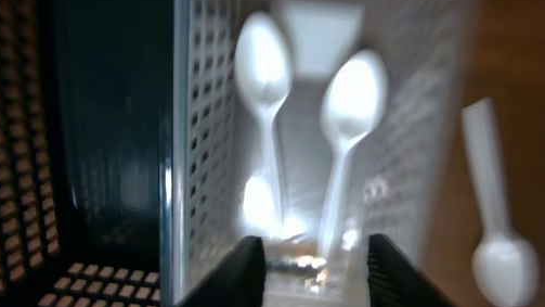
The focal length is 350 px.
Operator: how far ahead along the gripper direction is the white handle near column 480, row 131
Answer in centimeters.
Robot: about 16.2 cm
Operator: Which way should the end effector shift to line up with the white handle near column 480, row 131, left or right?
Robot: right
